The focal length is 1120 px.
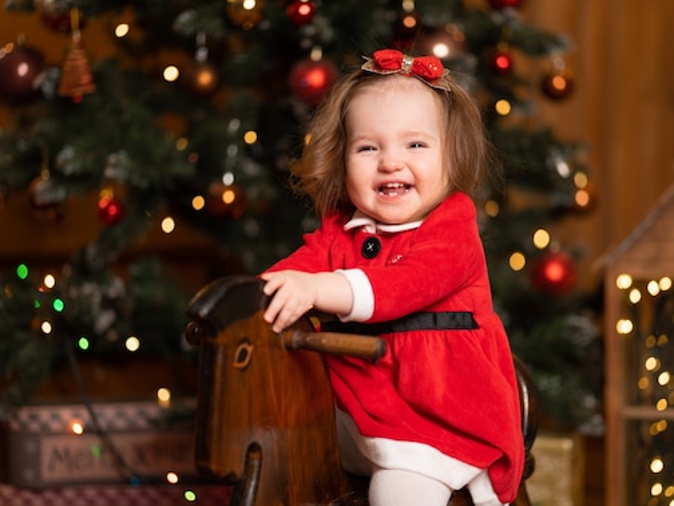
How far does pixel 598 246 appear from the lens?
10.7 feet

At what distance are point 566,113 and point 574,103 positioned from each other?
35mm

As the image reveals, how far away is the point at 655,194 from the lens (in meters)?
3.20

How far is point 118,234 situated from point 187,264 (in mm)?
1073

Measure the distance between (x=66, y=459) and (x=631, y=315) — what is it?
1078 mm

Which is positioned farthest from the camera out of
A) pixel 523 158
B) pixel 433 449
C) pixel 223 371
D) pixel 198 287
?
pixel 198 287

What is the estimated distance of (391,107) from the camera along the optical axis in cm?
144

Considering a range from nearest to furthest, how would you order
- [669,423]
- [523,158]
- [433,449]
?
[433,449] → [669,423] → [523,158]

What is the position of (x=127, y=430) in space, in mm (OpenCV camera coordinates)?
(-393, 333, 2114)

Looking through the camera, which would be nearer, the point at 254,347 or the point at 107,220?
the point at 254,347

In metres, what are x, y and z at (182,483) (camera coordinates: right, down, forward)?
(-0.29, 0.44, 2.12)

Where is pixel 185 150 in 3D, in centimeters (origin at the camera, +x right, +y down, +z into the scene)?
(-29, -20, 218)

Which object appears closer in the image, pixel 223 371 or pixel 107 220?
pixel 223 371

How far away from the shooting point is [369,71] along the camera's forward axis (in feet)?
4.91

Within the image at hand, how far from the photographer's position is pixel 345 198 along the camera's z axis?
5.10ft

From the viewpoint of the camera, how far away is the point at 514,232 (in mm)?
2515

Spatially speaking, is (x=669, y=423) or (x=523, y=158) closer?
(x=669, y=423)

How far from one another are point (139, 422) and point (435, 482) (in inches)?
35.8

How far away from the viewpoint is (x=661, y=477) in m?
1.99

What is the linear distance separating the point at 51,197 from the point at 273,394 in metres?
1.04

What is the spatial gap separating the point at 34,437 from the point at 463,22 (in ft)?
3.96

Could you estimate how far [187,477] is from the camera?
2.12 metres

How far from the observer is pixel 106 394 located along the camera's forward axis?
9.65 ft
